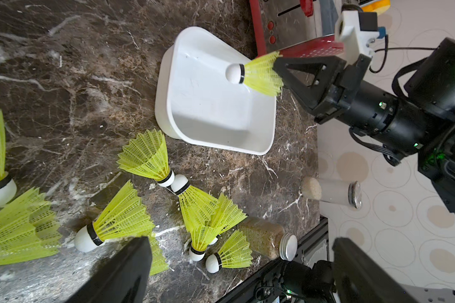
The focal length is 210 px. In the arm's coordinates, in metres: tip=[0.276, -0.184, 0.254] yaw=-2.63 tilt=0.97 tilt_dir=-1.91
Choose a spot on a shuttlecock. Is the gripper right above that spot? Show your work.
Shuttlecock: at (18, 236)
Going straight down, the gripper lands at: (92, 187)
Offset right in the image ≈ -0.063 m
Offset up in the image ≈ -0.025 m
Image right, in the arm's axes = (cos(yaw), sin(yaw)) = (cos(-2.63), sin(-2.63)) = (-0.872, -0.490)
Image up, in the arm's axes = (-sin(yaw), cos(yaw)) = (0.490, -0.872)
Move = offset right · image right + offset up · image up = -0.063 · (-0.872, -0.490) + (-0.025) · (0.490, -0.872) = (0.043, 0.053) m
Target = tip + move = (0.276, -0.184) + (0.043, 0.053) = (0.319, -0.131) m
Length of the move = √(0.043² + 0.053²) = 0.068 m
Lined up (within 0.02 m)? 0.068 ≥ 0.02, so no
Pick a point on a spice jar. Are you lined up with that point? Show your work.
Spice jar: at (273, 243)
Going straight down, the gripper lands at: (92, 187)
Offset right in the image ≈ 0.265 m
Offset up in the image ≈ -0.117 m
Image right, in the arm's axes = (cos(yaw), sin(yaw)) = (cos(-2.63), sin(-2.63)) = (-0.872, -0.490)
Image up, in the arm's axes = (-sin(yaw), cos(yaw)) = (0.490, -0.872)
Move = offset right · image right + offset up · image up = 0.265 · (-0.872, -0.490) + (-0.117) · (0.490, -0.872) = (-0.288, -0.028) m
Target = tip + move = (0.276, -0.184) + (-0.288, -0.028) = (-0.012, -0.212) m
Length of the move = √((-0.288)² + (-0.028)²) = 0.289 m
Lined up (within 0.02 m)? 0.289 ≥ 0.02, so no
